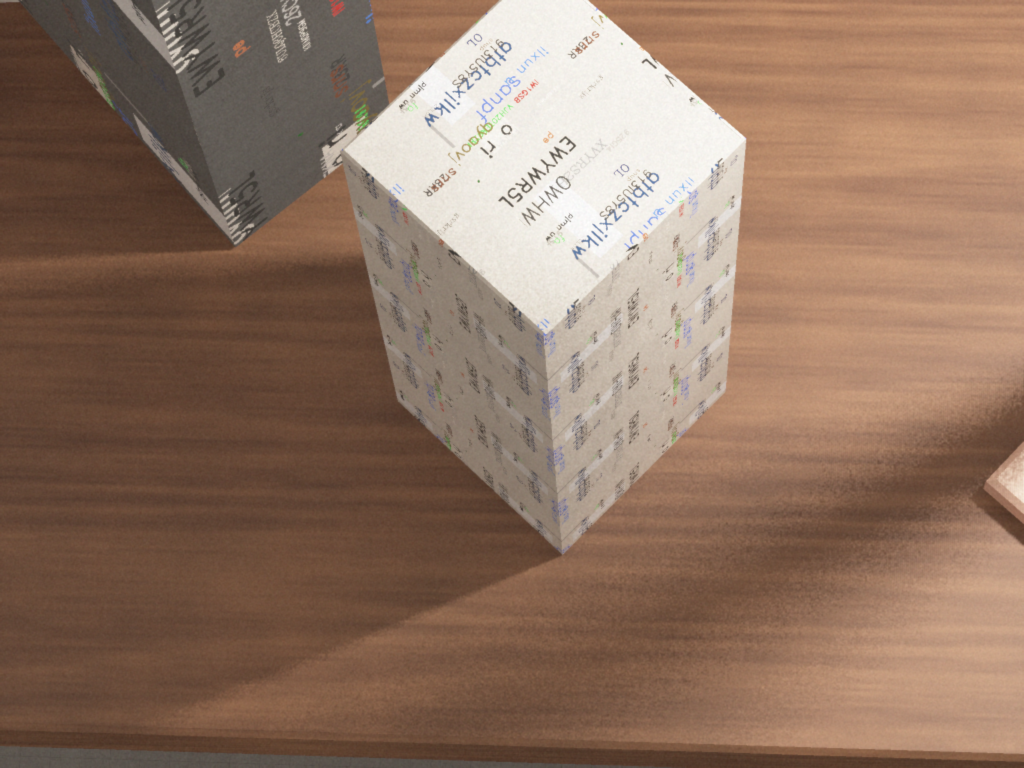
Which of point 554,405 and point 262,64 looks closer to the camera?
point 554,405

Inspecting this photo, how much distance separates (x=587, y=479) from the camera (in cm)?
93.6

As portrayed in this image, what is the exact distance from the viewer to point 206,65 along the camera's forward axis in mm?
896

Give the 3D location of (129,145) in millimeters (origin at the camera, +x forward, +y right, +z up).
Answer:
(1031, -123, 76)

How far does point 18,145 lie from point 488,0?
0.158m

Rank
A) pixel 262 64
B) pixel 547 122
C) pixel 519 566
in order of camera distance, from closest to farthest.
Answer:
pixel 547 122 < pixel 262 64 < pixel 519 566

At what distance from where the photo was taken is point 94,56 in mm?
991

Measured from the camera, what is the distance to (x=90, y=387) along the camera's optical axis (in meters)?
1.006

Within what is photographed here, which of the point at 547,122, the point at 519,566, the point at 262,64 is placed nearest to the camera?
the point at 547,122

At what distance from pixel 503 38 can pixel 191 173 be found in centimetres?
20.0

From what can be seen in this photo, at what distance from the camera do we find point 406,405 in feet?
3.262

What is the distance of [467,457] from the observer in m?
0.982

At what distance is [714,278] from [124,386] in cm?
21.8

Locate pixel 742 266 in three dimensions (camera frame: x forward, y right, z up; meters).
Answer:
(1.010, 0.072, 0.037)

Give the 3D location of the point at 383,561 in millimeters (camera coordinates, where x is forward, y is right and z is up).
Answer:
(984, -39, -54)

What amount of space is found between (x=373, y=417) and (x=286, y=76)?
0.388 ft

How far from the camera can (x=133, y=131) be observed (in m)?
1.030

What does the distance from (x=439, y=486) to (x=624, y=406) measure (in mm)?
104

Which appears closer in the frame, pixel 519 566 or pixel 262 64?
pixel 262 64

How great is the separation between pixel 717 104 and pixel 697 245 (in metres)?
0.194

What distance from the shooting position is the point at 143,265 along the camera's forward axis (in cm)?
101.8

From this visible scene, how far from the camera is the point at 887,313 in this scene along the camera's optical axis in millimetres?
1003

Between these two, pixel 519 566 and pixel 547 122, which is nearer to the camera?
pixel 547 122
